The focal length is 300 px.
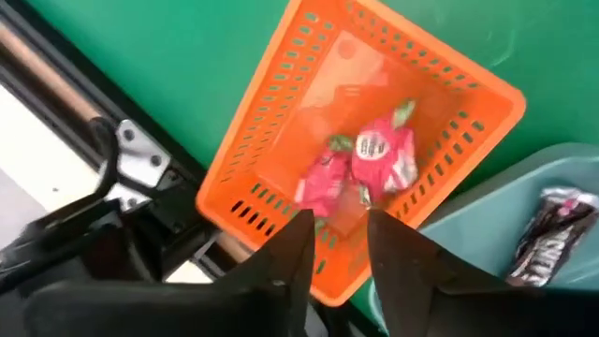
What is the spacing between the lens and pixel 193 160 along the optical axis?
0.822ft

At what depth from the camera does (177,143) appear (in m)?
0.251

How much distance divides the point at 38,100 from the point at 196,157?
0.148 m

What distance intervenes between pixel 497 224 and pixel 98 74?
0.325m

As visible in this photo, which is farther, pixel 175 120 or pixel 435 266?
pixel 175 120

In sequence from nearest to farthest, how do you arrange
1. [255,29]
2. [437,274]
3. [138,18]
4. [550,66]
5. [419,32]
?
[437,274]
[419,32]
[550,66]
[255,29]
[138,18]

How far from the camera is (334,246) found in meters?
0.222

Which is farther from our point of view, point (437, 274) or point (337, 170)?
point (337, 170)

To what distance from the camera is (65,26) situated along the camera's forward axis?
251 mm

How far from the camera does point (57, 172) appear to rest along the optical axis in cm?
29.9

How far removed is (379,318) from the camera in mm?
179

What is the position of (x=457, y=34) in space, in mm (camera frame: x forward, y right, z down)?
(174, 90, -80)

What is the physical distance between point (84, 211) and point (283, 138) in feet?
0.422

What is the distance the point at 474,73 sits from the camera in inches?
5.03

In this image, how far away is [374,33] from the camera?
0.529 feet

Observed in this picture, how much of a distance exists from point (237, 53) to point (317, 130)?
0.262 feet

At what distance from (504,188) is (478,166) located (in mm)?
40

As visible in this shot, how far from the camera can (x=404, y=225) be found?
89 mm

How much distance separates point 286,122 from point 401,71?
0.082 meters

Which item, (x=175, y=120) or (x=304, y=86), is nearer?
(x=304, y=86)

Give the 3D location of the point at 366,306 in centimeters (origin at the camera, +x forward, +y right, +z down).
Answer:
(24.5, 5.2, 10.9)

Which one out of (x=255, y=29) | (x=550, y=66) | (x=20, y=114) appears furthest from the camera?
(x=20, y=114)

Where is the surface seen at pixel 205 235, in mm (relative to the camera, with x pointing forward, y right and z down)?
(232, -74, 49)
